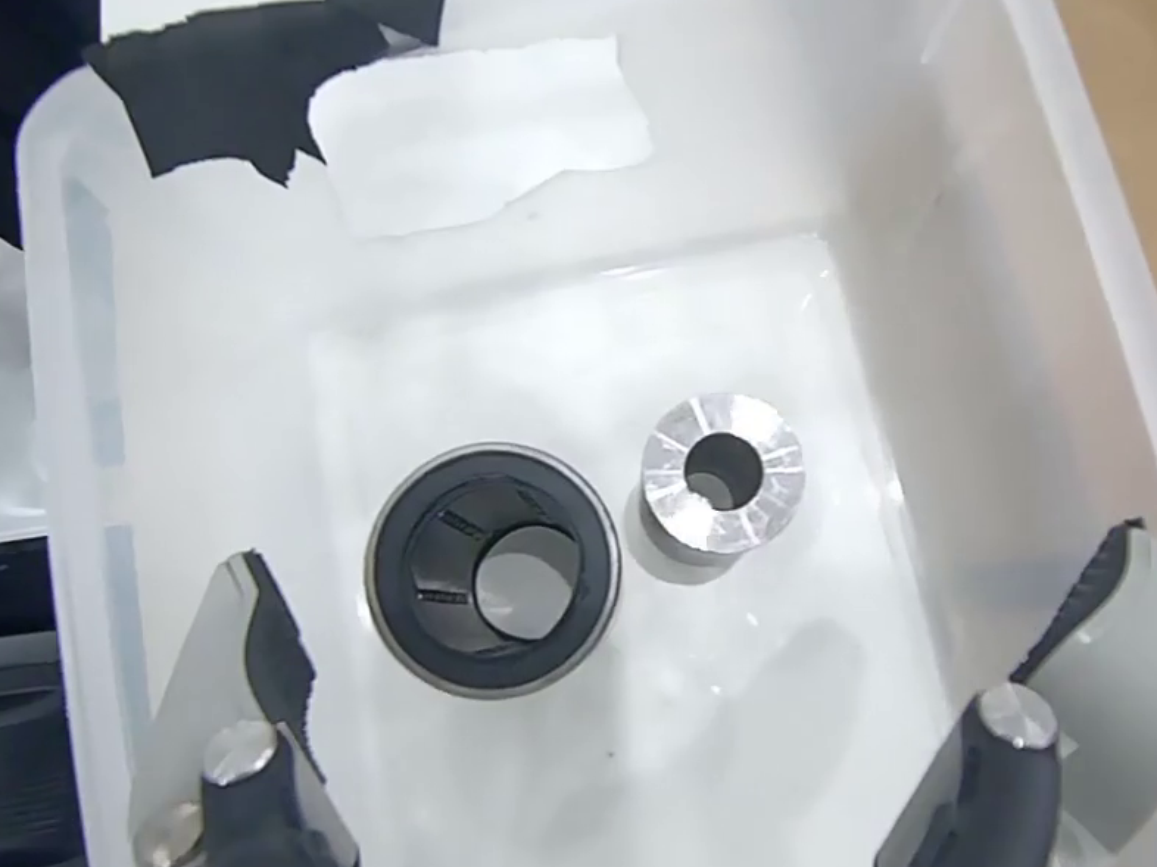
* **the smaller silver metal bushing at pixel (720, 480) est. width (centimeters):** 4
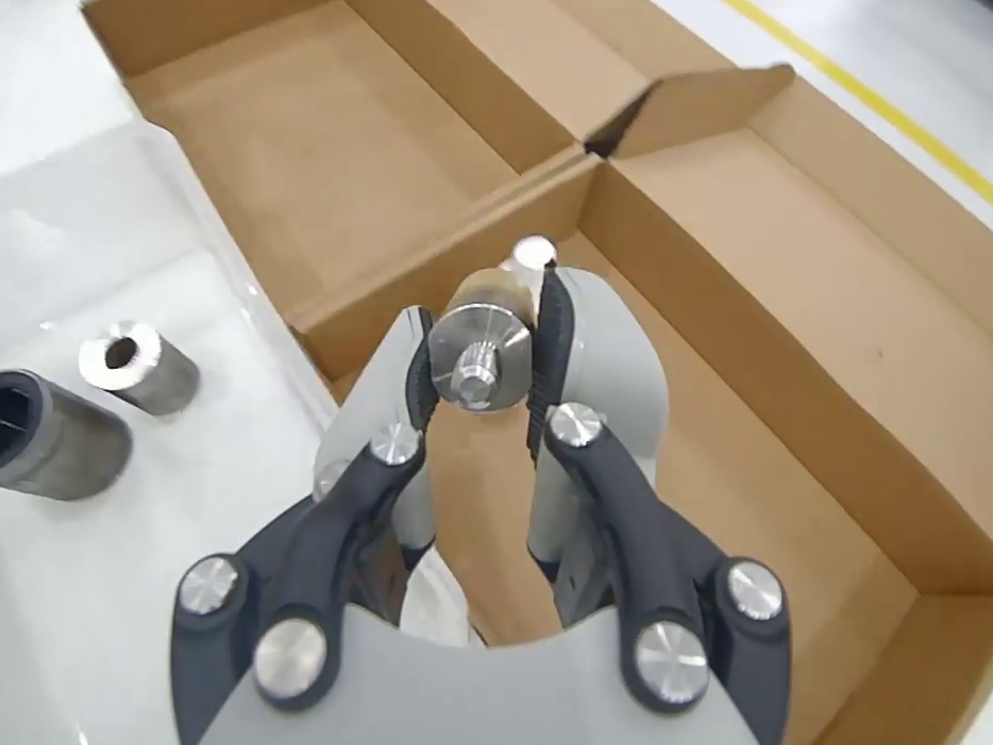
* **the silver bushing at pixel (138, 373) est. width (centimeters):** 4
